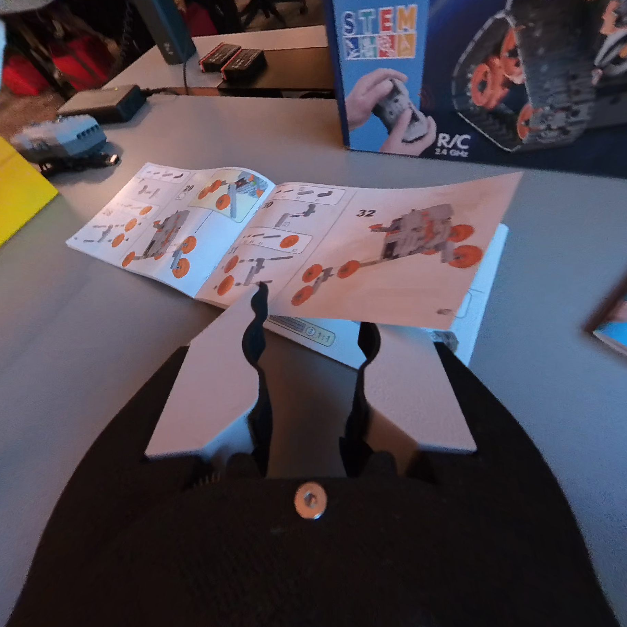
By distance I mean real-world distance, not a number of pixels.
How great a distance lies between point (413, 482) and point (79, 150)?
1.563 feet

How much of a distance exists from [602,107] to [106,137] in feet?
1.701

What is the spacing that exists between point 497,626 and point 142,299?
250mm

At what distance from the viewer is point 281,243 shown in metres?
0.201

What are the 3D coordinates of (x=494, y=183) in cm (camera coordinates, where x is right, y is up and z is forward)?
(9.2, 6.6, 13.8)

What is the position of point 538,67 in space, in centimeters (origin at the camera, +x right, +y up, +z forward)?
(12.2, 13.3, 14.5)

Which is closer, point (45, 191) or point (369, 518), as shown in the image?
point (369, 518)

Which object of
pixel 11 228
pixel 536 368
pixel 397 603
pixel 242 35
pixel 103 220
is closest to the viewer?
pixel 397 603

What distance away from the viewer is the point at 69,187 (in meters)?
0.338

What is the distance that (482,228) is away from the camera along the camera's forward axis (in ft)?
0.371

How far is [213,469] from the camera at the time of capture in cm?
6.6

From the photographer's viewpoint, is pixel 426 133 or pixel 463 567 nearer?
pixel 463 567

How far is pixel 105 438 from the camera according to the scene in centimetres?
6.6

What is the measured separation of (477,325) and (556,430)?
5.7 centimetres

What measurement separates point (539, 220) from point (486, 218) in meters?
0.091

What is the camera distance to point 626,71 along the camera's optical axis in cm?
13.2

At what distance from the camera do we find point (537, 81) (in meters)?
0.149

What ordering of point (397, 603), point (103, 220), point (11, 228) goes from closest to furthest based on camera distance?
point (397, 603) < point (103, 220) < point (11, 228)

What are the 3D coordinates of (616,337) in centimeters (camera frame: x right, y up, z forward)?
(14.3, -1.1, 12.9)

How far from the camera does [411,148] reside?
21.6cm

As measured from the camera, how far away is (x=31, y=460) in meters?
0.179

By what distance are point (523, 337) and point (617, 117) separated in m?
0.132

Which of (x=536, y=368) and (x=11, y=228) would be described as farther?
(x=11, y=228)
